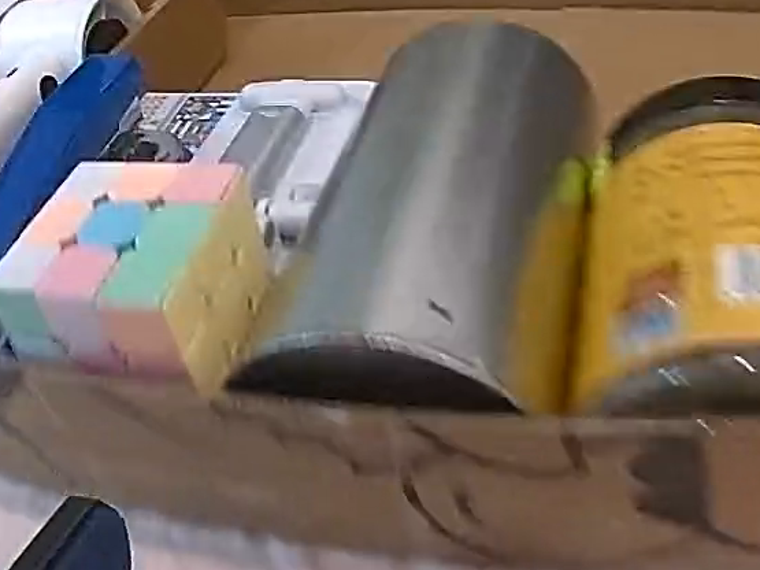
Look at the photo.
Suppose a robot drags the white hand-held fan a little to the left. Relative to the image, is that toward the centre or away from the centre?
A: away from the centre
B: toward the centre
A
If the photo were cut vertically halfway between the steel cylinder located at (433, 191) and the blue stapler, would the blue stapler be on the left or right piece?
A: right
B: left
B
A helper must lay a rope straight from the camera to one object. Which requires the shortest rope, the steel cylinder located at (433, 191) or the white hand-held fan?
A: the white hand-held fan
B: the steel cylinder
B
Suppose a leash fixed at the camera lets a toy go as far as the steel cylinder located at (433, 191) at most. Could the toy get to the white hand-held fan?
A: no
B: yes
A
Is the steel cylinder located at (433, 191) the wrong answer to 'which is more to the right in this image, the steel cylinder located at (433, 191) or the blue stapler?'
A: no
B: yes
A
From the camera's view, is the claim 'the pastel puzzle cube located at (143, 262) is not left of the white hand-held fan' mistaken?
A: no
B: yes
A
